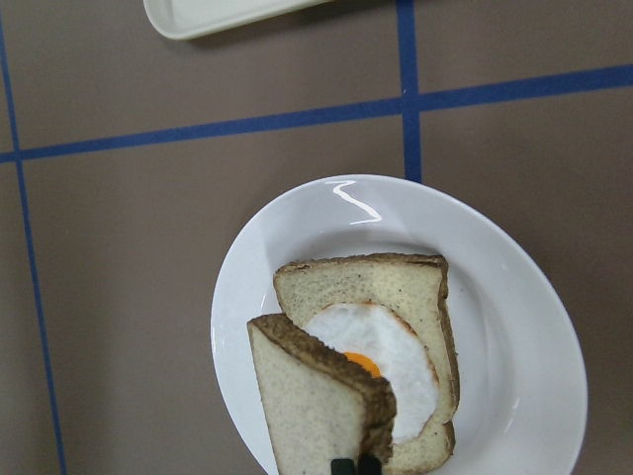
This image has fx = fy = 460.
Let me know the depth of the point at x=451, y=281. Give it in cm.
25.7 centimetres

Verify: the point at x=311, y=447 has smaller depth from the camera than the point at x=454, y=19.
yes

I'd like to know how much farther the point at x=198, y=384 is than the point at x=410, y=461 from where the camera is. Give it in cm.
10.1 centimetres

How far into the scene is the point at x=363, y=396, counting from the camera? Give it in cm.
14.2 centimetres

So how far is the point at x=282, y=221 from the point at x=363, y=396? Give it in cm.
15.4 centimetres

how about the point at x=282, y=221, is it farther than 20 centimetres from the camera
yes

